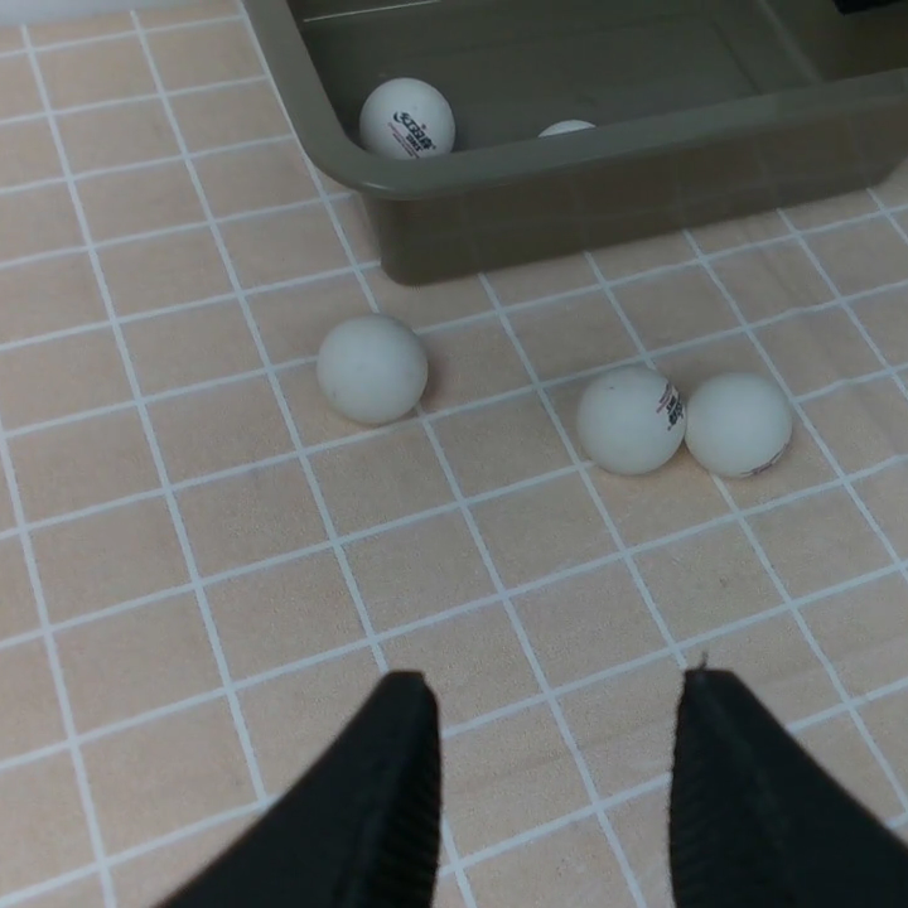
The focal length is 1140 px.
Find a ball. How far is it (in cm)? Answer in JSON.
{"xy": [629, 407], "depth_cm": 40.1}
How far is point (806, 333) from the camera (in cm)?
47.8
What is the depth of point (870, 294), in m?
0.495
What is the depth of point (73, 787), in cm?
34.4
